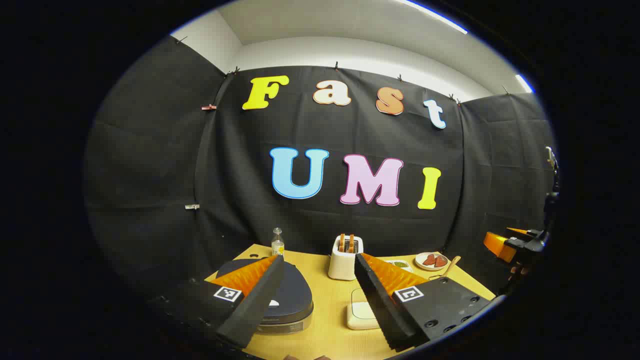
What's the distance from my viewpoint to the white toaster at (345,260)?
A) 14cm B) 53cm C) 34cm D) 22cm
Answer:
B
I'd like to know which is nearer the camera: pixel (386,110) or the small bottle at (277,242).
A) the small bottle at (277,242) B) pixel (386,110)
Answer:
A
Does pixel (340,79) appear deeper in the image than the plate at (432,261)?
A) No B) Yes
Answer:
B
If I'm looking through this camera, how far away is pixel (287,204)?
A) 58cm B) 89cm
Answer:
B
Of pixel (238,197) and pixel (311,265), which lies nearer to the camera?
A) pixel (238,197) B) pixel (311,265)
Answer:
B
Pixel (437,198): more than 39cm from the lens or not?
A) No B) Yes
Answer:
B
Find the depth of pixel (277,75).
A) 89cm B) 271cm C) 474cm D) 155cm
Answer:
A
